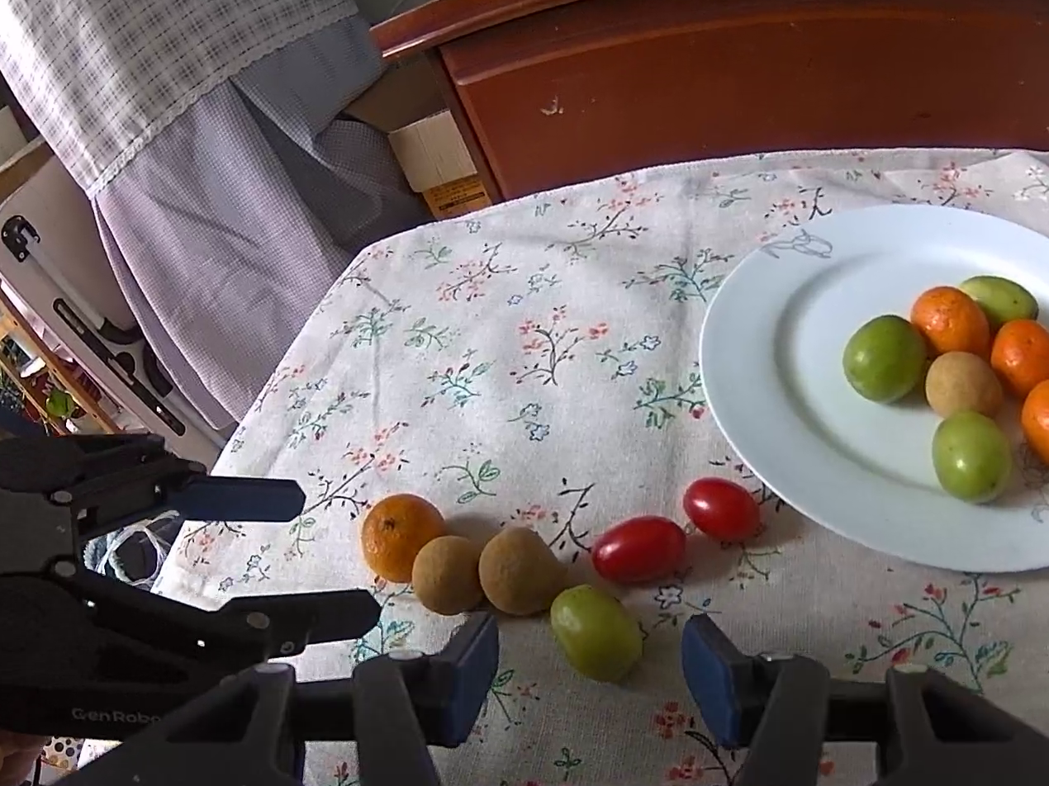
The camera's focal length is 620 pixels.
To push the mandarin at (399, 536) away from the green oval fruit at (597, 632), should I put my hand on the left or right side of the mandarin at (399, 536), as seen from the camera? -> Right
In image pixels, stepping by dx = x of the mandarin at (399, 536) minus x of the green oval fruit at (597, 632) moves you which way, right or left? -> Left
